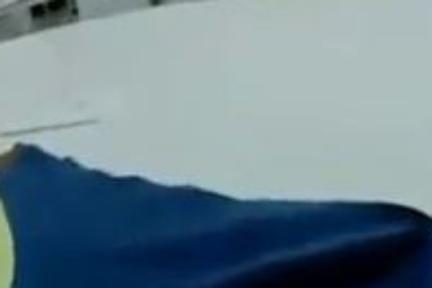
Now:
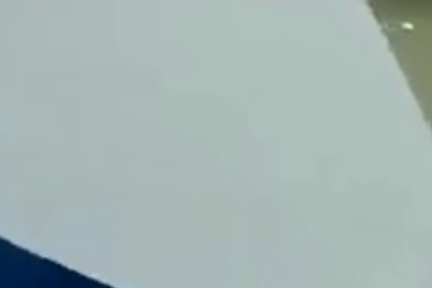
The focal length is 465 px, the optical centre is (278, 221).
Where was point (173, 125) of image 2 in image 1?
[418, 135]
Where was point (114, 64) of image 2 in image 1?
[327, 91]
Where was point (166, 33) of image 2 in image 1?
[363, 69]
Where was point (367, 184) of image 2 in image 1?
out of view
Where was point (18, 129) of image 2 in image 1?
[251, 140]
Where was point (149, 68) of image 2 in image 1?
[365, 94]
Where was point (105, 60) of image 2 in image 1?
[315, 88]
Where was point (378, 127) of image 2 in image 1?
out of view
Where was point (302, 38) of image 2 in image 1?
out of view
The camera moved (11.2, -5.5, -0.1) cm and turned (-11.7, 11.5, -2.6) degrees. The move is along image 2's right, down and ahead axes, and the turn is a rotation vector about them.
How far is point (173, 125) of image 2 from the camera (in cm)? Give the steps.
Match in image 1: (418, 135)
Lens distortion: too large to triangulate
Depth by eye ≈ 30.6 cm
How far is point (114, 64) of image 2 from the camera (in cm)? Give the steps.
Match in image 1: (327, 91)
Lens distortion: too large to triangulate
Depth by eye ≈ 35.6 cm
